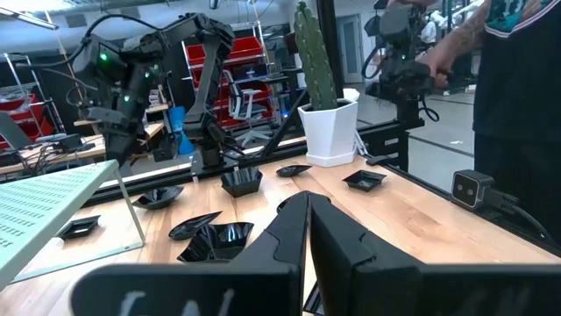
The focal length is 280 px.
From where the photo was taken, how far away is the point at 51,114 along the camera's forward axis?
315.4cm

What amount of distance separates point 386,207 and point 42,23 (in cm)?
410.8

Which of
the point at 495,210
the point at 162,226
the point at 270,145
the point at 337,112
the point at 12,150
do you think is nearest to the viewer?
the point at 495,210

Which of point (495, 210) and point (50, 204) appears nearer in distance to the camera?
point (50, 204)

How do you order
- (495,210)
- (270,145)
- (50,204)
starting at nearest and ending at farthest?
(50,204) → (495,210) → (270,145)

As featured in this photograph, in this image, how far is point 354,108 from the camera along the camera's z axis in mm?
670

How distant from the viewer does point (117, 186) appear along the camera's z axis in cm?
73.4

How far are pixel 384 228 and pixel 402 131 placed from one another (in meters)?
0.548

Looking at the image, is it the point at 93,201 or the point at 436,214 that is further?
the point at 93,201

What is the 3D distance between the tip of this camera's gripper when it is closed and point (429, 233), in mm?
350

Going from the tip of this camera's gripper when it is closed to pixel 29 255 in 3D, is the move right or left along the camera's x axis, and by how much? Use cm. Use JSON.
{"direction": "left", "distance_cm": 20.4}

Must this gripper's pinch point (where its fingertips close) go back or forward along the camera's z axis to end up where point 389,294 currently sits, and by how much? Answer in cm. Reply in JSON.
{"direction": "back", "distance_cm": 6.4}

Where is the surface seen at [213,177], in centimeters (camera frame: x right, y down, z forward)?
(-18.1, 4.4, 73.8)

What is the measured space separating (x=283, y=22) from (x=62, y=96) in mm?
2868

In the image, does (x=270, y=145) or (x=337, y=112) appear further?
(x=270, y=145)

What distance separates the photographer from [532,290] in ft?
0.112

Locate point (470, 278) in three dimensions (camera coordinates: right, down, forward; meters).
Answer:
(0.023, 0.014, 0.034)

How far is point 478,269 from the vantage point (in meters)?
0.035

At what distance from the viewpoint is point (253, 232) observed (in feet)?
1.530

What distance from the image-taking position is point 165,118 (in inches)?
137.39

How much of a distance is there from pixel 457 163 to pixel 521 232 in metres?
2.583

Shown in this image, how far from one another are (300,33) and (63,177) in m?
0.528

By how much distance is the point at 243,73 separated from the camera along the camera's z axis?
3711 mm

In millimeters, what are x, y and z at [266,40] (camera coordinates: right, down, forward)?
(-216, -1608, 3802)

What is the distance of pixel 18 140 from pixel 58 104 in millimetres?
1478

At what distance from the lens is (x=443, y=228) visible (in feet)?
1.298

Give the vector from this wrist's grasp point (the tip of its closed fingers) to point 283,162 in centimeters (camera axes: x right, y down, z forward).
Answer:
(-0.9, -1.4, 63.9)
